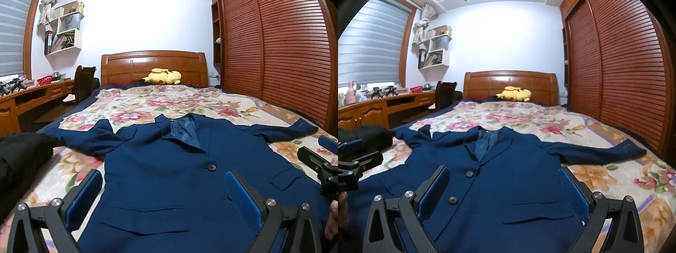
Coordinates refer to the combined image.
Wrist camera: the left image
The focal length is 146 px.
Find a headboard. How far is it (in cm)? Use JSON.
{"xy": [154, 66], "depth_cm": 179.1}
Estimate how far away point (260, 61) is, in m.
0.955
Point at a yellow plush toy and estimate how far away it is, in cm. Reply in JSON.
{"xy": [164, 76], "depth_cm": 164.6}
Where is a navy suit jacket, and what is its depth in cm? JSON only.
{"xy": [165, 172], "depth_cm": 28.6}
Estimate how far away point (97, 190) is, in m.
0.095
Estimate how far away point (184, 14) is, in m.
1.653
